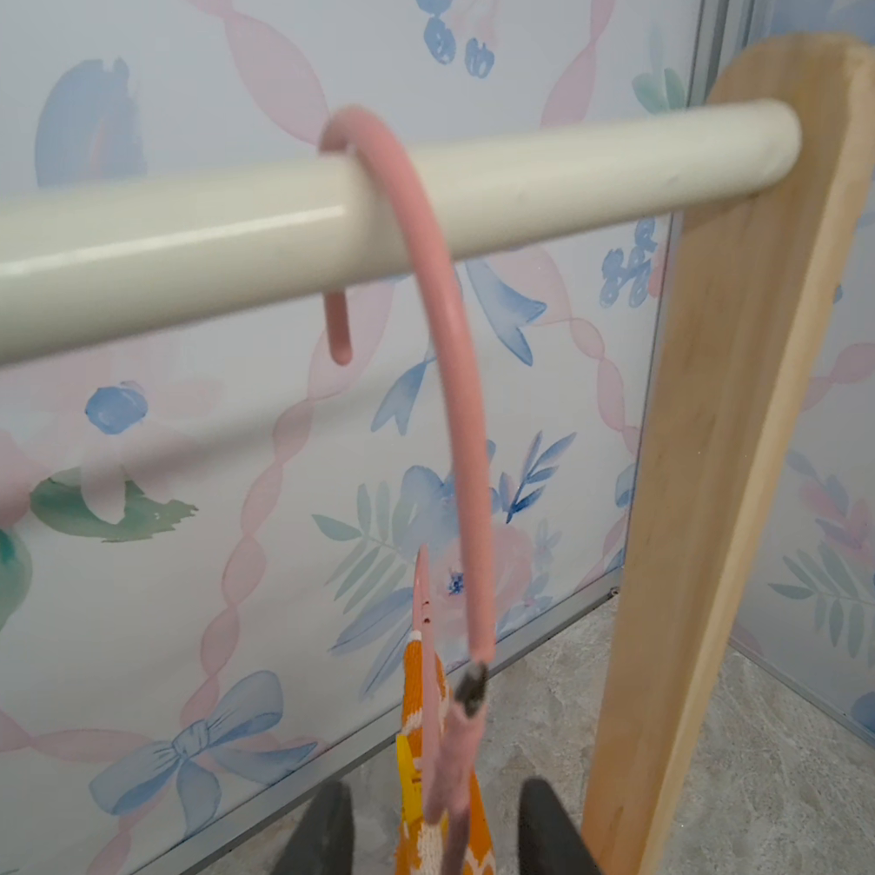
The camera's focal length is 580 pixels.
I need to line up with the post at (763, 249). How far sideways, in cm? Right 5.5 cm.
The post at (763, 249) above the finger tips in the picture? Yes.
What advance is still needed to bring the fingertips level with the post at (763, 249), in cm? Around 4.1 cm.
